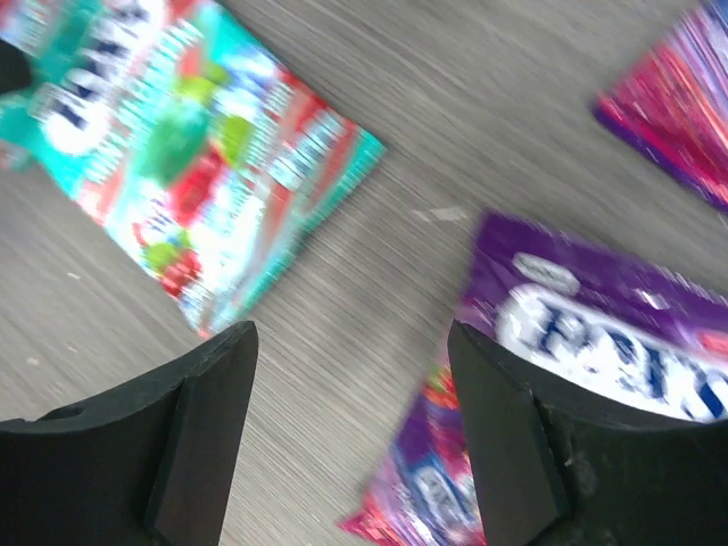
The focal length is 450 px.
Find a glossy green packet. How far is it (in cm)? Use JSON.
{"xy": [206, 158], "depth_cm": 21.3}
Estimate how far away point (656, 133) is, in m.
0.172
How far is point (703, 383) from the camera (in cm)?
16.2
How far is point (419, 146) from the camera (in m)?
0.210
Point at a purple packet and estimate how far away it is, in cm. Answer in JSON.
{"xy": [610, 321], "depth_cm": 17.2}
